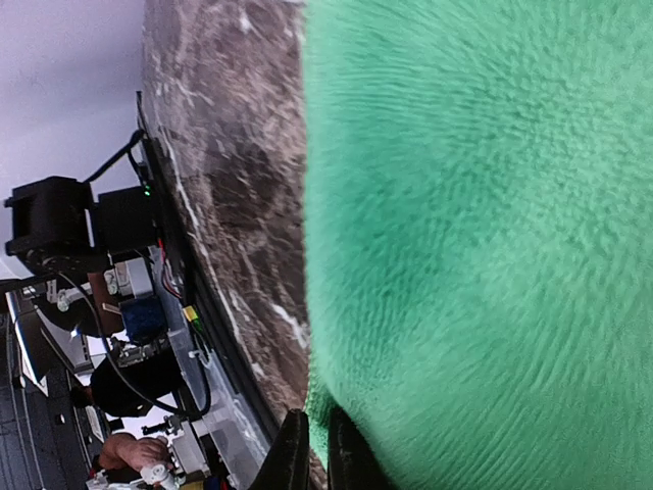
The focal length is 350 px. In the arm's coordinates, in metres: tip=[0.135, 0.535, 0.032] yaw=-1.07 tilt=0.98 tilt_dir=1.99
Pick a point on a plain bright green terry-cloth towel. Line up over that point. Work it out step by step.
Plain bright green terry-cloth towel: pixel (480, 179)
Where the gripper would land: (320, 422)
Error right in the image ≈ 0.028 m
Error up in the image ≈ 0.074 m
Image right, in the arm's axes = (cos(yaw), sin(yaw)) = (cos(-1.07), sin(-1.07)) = (0.480, -0.877)
Image up, in the arm's axes = (-sin(yaw), cos(yaw)) = (0.877, 0.480)
Move = error right · image right + error up · image up = 0.028 · (0.480, -0.877) + 0.074 · (0.877, 0.480) = (0.078, 0.011) m
Target = tip + move = (0.135, 0.535) + (0.078, 0.011) = (0.213, 0.546) m
Distance to move = √(0.078² + 0.011²) = 0.079 m
Lined up before moving (within 0.02 m)? 0.079 ≥ 0.02, so no
